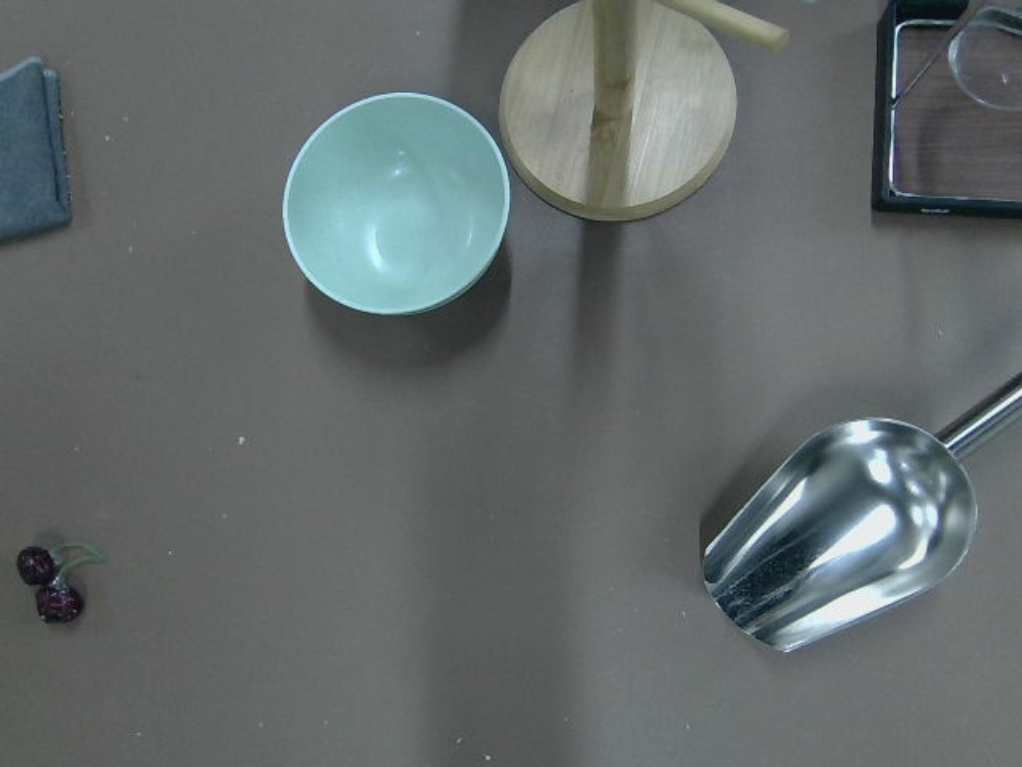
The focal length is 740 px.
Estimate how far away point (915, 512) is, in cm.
40.2
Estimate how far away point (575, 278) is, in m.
0.468
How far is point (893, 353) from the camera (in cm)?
44.0
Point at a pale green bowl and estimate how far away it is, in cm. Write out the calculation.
Location: (398, 200)
Edge pixels: (283, 203), (508, 203)
Span in pixels = 508 − 283 = 225 px
Physical span ≈ 13.3 cm
Distance = focal length × physical span / span in pixels = 740 × 13.3 / 225 = 43.7 cm
